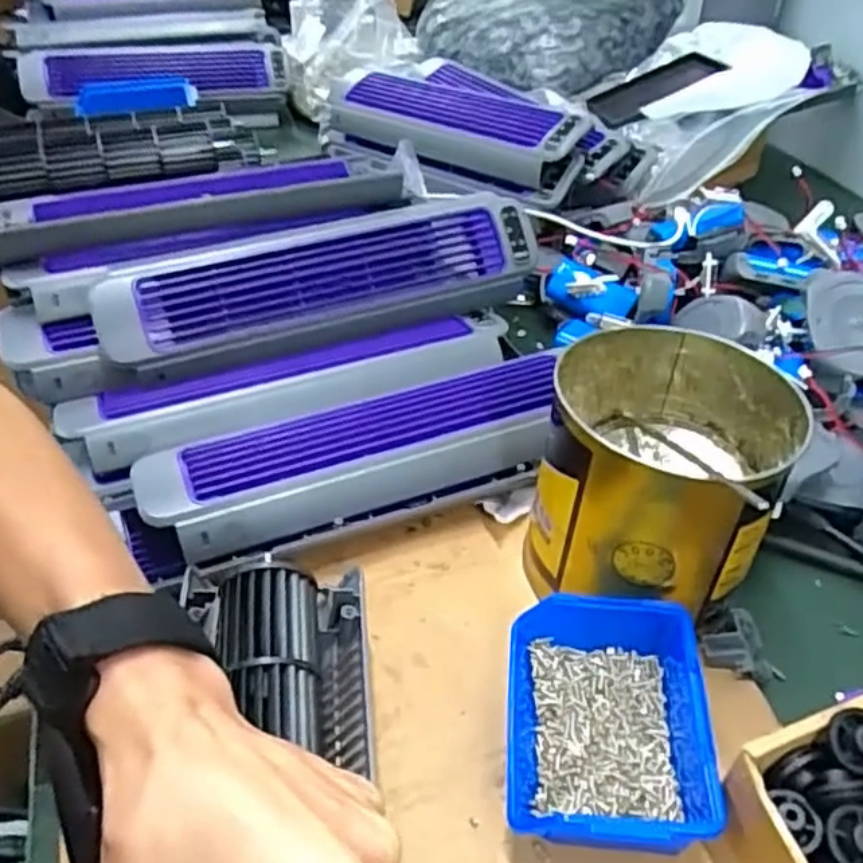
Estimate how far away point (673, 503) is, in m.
0.376
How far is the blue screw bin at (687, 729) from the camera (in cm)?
36.2
